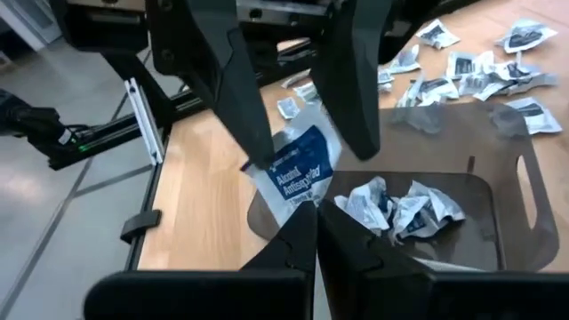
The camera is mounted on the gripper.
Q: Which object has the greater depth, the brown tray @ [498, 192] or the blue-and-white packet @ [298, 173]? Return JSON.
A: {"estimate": "brown tray"}
